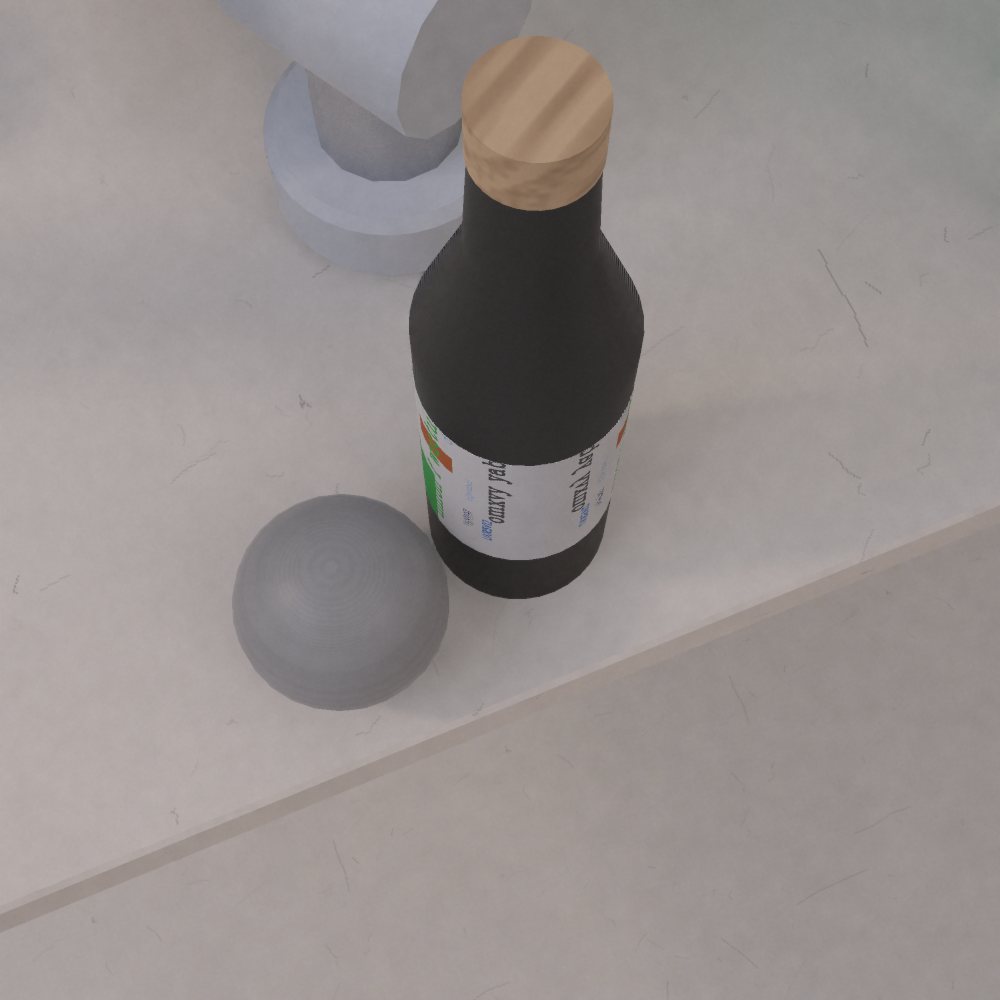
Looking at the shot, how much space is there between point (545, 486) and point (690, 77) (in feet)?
0.786

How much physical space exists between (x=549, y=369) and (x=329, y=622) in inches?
4.59

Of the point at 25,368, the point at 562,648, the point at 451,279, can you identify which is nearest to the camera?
the point at 451,279

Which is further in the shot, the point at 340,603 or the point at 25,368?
the point at 25,368

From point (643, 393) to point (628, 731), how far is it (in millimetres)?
770

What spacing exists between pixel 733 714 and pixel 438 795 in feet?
0.842

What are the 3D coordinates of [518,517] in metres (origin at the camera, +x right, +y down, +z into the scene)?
(0.005, 0.005, 0.429)

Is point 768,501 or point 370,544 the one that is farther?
point 768,501

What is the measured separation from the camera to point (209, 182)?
559 millimetres

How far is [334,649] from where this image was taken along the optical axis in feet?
1.422

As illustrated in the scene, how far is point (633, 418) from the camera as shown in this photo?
0.525m

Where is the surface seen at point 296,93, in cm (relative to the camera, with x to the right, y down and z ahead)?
(-7.2, -14.4, 53.1)

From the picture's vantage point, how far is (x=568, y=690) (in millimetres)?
504

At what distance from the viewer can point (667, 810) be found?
123.7cm

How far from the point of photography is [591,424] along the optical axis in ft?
1.249

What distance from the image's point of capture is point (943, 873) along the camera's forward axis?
48.04 inches

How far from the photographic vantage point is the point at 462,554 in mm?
476

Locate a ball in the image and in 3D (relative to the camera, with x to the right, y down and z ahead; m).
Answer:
[340,602], at (-0.046, 0.029, 0.431)
